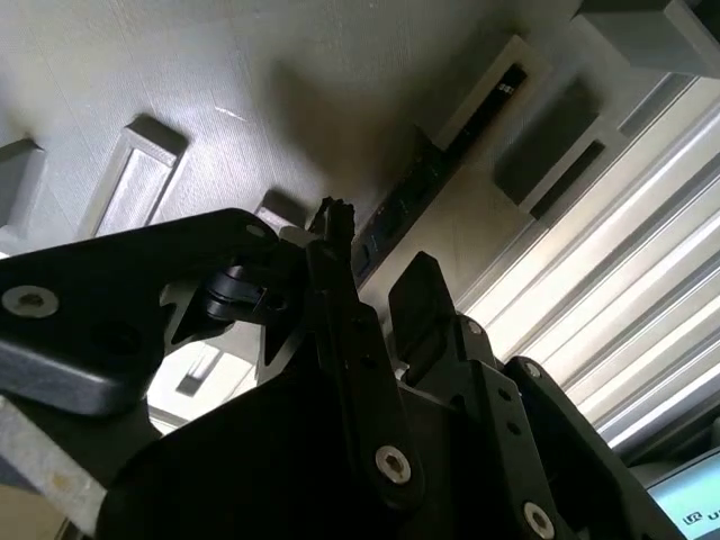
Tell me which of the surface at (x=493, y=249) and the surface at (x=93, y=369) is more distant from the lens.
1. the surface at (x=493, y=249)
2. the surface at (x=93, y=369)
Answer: 1.
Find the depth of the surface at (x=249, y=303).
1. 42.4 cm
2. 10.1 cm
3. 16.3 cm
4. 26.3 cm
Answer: 2.
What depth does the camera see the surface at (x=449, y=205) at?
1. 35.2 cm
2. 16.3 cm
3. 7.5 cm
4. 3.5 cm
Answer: 2.
